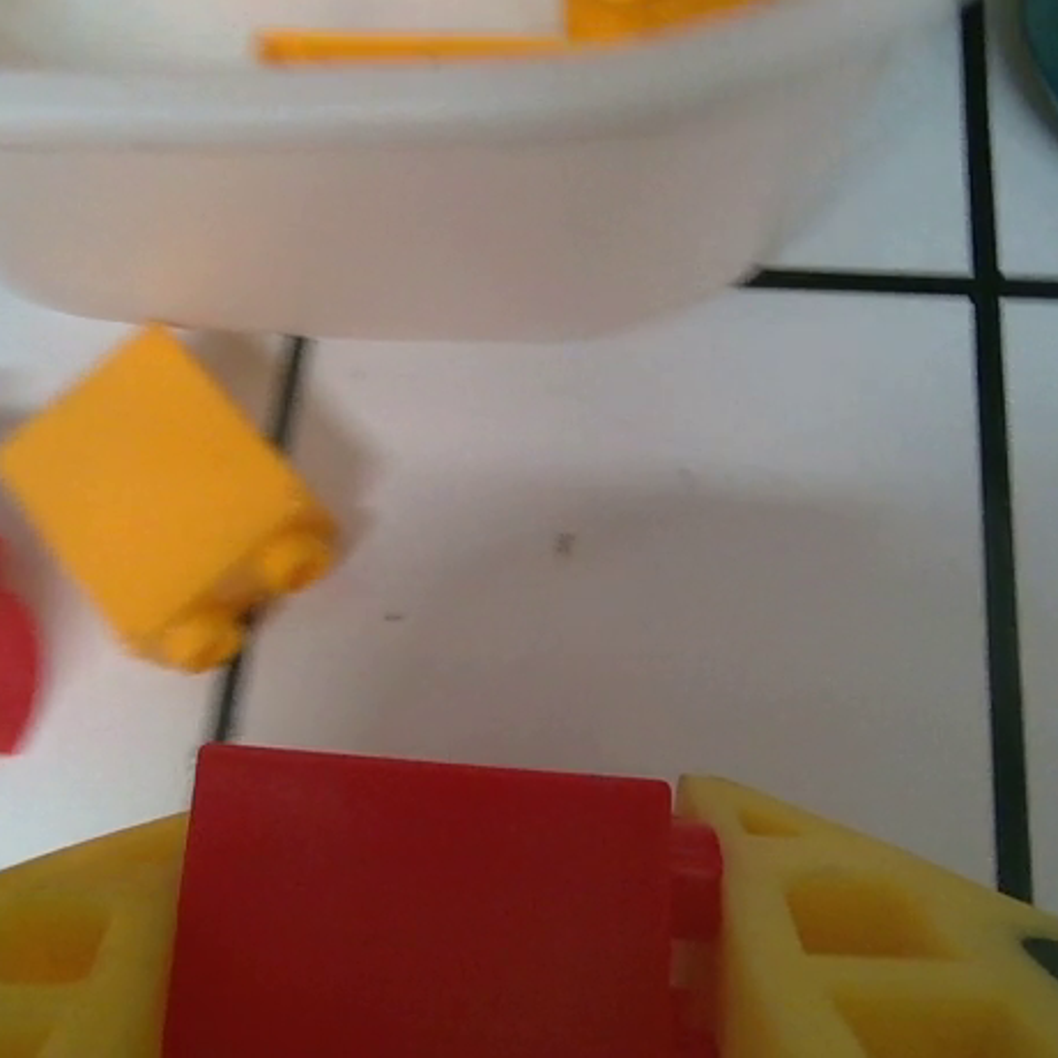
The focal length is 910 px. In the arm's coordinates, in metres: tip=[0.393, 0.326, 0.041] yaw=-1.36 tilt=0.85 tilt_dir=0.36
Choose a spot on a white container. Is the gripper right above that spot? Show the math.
White container: at (123, 171)
Where the gripper would land: (435, 850)
Offset right in the picture ≈ -0.025 m
Offset up in the picture ≈ 0.064 m
Picture right, in the arm's axes = (cos(yaw), sin(yaw)) = (cos(-1.36), sin(-1.36)) = (0.209, -0.978)
Picture up, in the arm's axes = (-sin(yaw), cos(yaw)) = (0.978, 0.209)
Move = offset right × picture right + offset up × picture up = -0.025 × (0.209, -0.978) + 0.064 × (0.978, 0.209) = (0.057, 0.038) m
Target = tip + move = (0.393, 0.326) + (0.057, 0.038) = (0.450, 0.364) m
Distance to move = √(0.057² + 0.038²) = 0.069 m
Lined up (within 0.02 m)? 0.069 ≥ 0.02, so no
